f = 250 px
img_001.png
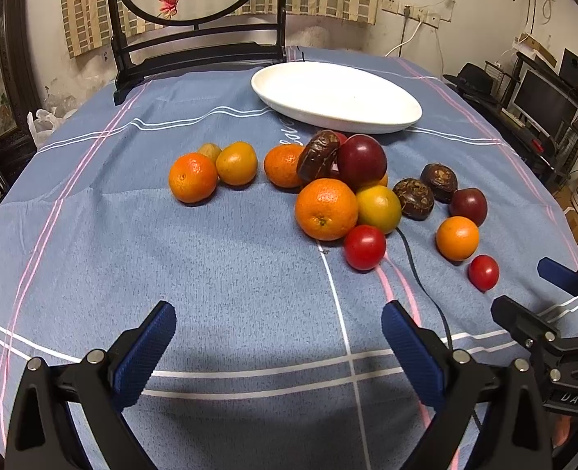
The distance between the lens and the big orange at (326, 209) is 16.5 centimetres.
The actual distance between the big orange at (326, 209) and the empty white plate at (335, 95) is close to 29.0 centimetres.
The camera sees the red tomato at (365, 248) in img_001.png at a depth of 16.4 centimetres.
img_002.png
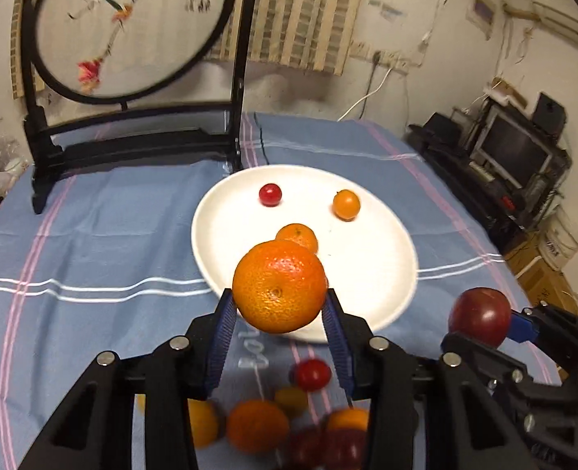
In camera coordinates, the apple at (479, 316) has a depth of 9.8 centimetres.
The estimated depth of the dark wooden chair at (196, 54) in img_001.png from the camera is 39.6 centimetres.
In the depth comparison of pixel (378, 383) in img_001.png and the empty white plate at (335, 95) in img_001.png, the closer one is pixel (378, 383) in img_001.png.
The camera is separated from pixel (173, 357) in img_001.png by 13.0 centimetres.
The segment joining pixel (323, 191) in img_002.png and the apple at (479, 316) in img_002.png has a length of 28.9 centimetres.
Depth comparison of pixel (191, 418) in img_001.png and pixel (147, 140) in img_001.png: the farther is pixel (147, 140) in img_001.png.
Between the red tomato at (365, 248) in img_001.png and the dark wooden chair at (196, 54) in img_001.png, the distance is 50.5 centimetres.
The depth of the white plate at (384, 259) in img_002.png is 29.8 centimetres.
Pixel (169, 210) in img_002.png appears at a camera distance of 30.0 centimetres.
